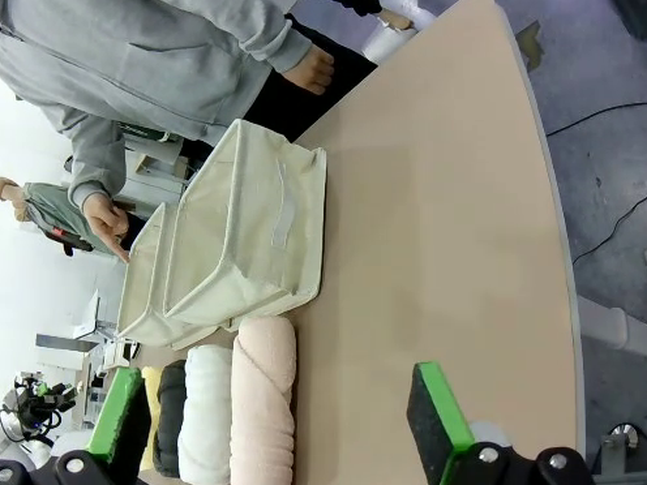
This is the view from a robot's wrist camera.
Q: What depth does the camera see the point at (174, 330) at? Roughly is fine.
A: 82 cm
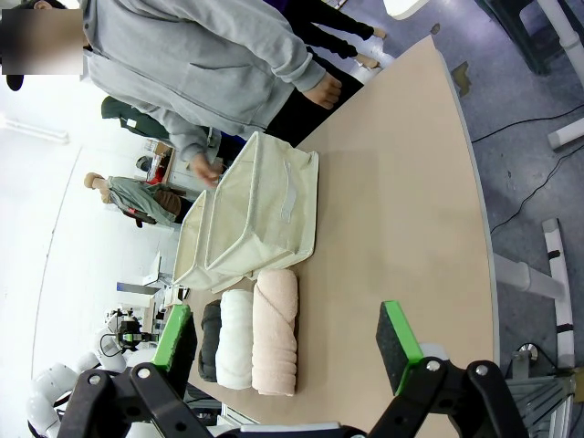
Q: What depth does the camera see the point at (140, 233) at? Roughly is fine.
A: 520 cm
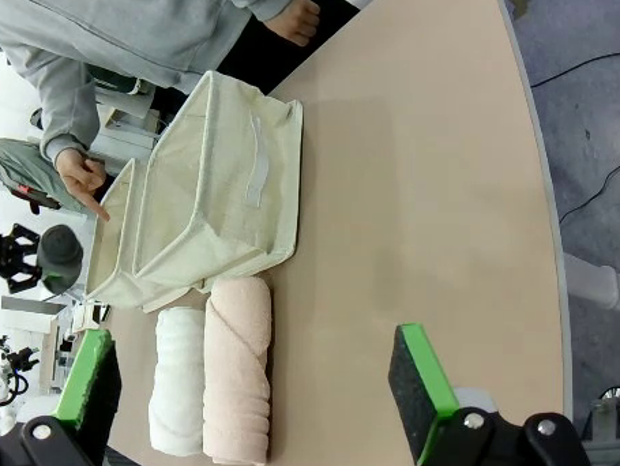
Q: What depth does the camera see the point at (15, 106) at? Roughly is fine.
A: 519 cm
